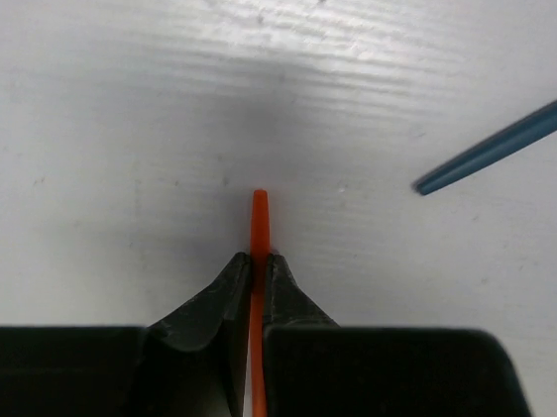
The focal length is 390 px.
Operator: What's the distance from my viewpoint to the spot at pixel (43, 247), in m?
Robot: It's roughly 0.143 m from the lens.
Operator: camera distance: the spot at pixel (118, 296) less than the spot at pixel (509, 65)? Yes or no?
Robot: no
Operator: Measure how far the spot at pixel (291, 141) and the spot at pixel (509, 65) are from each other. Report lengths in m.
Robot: 0.074 m or so.
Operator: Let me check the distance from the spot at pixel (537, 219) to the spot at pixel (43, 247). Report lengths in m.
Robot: It comes to 0.184 m.
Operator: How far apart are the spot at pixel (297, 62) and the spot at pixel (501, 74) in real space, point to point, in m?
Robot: It comes to 0.066 m.
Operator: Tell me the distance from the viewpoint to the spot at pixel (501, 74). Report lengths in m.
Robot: I'd say 0.127 m.
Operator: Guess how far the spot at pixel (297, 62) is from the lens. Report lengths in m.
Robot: I'd estimate 0.125 m.
